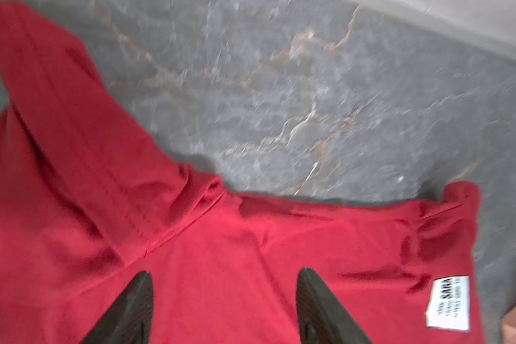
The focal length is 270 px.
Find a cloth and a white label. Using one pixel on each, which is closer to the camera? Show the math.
Cloth: pixel (70, 209), depth ≈ 13.7 cm
White label: pixel (448, 302), depth ≈ 24.8 cm
Depths: 13.7 < 24.8
Answer: cloth
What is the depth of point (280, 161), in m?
0.209
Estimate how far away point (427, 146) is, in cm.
29.1
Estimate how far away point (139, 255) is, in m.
0.147
